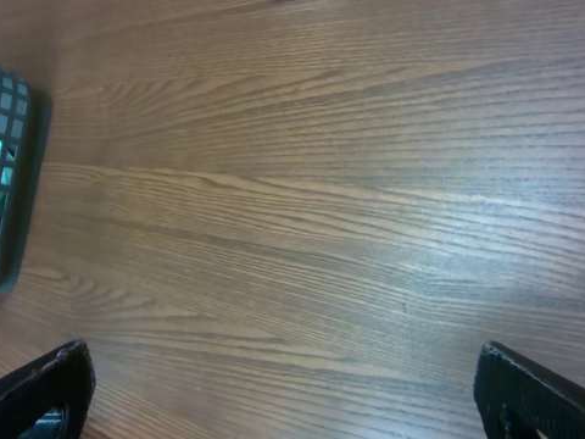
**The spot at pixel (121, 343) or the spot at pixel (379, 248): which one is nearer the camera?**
the spot at pixel (379, 248)

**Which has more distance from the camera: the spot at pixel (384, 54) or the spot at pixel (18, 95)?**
the spot at pixel (18, 95)

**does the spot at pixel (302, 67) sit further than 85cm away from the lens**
no

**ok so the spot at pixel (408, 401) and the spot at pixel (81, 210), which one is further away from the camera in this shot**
the spot at pixel (81, 210)

